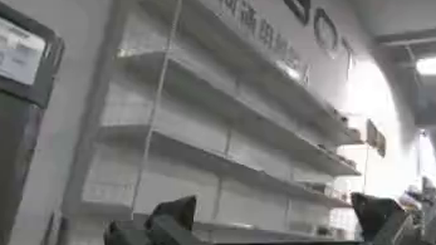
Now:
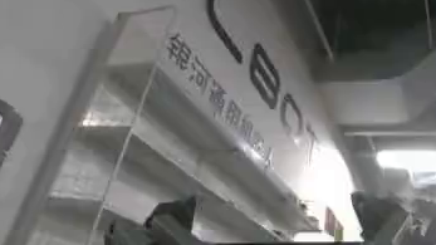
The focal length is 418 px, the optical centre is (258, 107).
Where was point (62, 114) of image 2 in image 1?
[100, 46]
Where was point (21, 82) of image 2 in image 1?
[57, 19]
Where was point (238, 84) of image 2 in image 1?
[268, 2]
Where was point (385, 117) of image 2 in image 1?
[423, 23]
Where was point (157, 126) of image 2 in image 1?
[193, 51]
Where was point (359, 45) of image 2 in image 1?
out of view
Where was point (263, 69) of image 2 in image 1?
out of view
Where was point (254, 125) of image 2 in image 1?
[288, 42]
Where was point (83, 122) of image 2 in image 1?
[121, 52]
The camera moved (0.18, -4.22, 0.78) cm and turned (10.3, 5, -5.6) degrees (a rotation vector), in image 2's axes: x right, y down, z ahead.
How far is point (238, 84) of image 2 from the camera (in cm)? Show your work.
In image 1: (268, 2)
Lens distortion: small
Without the rotation = (268, 2) rotated by (-10.3, -5, 5.6) degrees = (238, 79)
Disparity in y = 79 − 84 = -5 px, too small to triangulate
Estimated depth ≈ 329.1 cm
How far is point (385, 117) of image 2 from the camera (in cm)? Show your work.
In image 1: (423, 23)
Lens distortion: small
Without the rotation = (423, 23) rotated by (-10.3, -5, 5.6) degrees = (383, 114)
Disparity in y = 114 − 117 = -3 px, too small to triangulate
Estimated depth ≈ 545.6 cm
